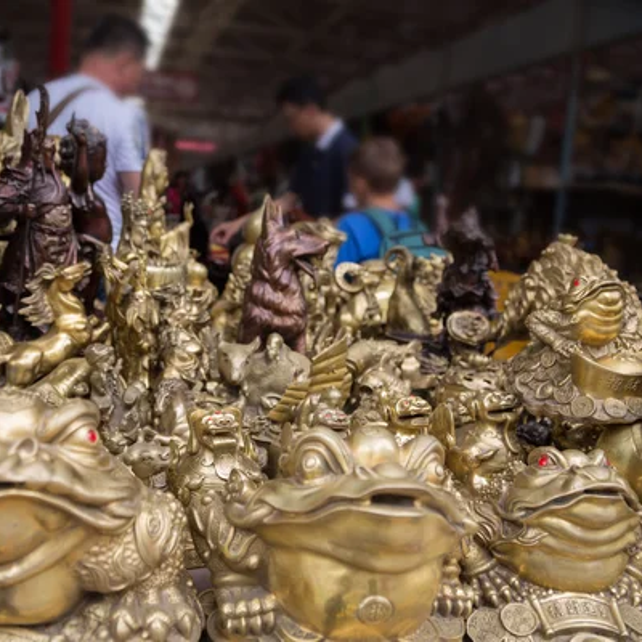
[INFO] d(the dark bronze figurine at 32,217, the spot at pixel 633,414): 59 centimeters
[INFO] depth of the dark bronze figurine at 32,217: 102 centimeters
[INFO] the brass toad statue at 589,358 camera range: 92 centimeters
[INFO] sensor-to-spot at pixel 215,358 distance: 102 centimeters
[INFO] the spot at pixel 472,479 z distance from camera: 85 centimeters
